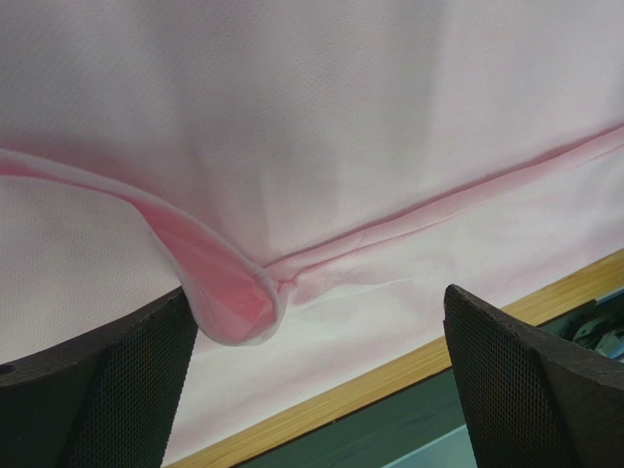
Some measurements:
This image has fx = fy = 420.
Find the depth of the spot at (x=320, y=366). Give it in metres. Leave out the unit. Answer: 0.255
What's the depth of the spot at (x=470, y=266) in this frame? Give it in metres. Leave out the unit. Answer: 0.255
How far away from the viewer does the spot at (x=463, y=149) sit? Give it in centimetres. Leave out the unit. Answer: 19.3
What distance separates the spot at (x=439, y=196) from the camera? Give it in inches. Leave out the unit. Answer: 8.1
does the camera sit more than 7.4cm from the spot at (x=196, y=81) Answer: yes
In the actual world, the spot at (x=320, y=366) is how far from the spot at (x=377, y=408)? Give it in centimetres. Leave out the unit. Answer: 9.4
